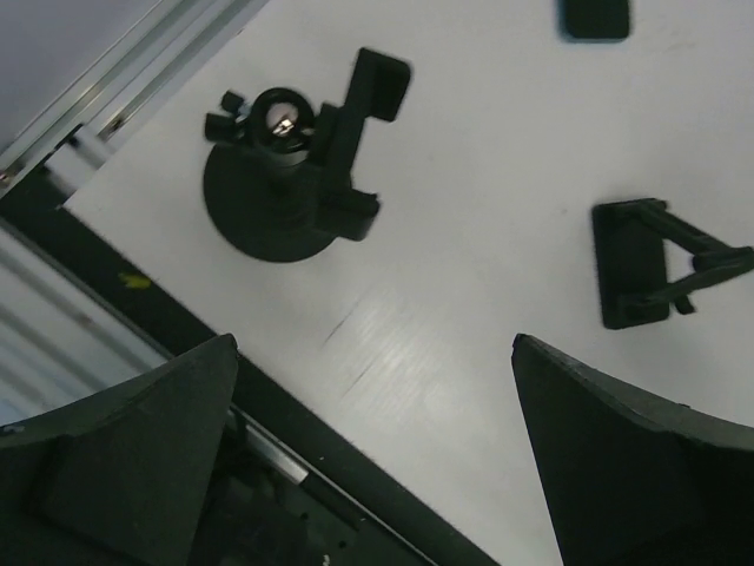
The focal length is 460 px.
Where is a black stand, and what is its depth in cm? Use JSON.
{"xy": [280, 197], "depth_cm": 33.9}
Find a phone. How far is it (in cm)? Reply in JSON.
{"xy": [587, 20], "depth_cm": 39.1}
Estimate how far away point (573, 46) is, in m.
0.397
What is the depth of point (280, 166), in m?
0.205
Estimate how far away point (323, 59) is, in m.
0.358
